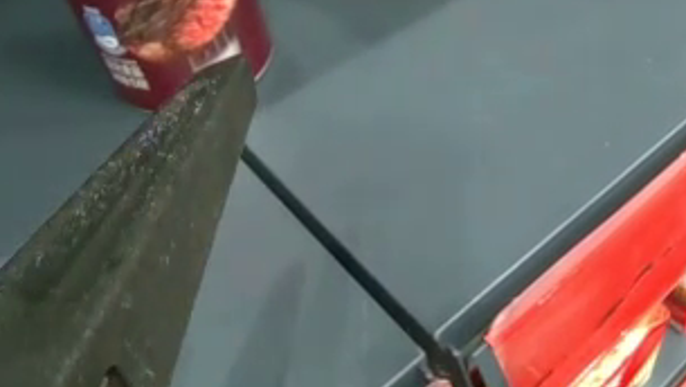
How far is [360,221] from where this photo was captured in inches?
9.97

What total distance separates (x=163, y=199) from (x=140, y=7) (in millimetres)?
179

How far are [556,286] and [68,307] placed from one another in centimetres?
18.1

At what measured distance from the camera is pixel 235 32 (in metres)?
0.280

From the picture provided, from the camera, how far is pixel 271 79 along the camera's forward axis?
29.9 cm

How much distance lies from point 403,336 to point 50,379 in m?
0.159

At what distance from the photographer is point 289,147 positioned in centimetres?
27.7

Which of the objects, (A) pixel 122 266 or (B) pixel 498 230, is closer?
(A) pixel 122 266

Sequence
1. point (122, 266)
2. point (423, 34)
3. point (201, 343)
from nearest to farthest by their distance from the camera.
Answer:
point (122, 266), point (201, 343), point (423, 34)

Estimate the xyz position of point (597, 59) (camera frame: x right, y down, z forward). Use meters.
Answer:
(0.103, -0.055, 0.285)

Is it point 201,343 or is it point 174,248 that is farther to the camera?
point 201,343

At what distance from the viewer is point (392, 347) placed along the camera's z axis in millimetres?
225

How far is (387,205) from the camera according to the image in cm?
25.5

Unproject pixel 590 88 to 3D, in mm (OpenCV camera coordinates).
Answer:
(97, -41, 276)

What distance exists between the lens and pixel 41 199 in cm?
27.5

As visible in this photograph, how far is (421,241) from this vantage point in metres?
0.245

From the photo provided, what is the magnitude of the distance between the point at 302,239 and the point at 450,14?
125 mm

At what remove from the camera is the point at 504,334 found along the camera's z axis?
22.9 centimetres

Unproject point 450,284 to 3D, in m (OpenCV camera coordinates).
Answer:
(0.035, 0.029, 0.235)

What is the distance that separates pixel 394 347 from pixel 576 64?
0.140m

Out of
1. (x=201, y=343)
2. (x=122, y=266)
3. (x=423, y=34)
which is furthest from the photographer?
(x=423, y=34)

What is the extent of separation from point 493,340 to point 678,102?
122 mm
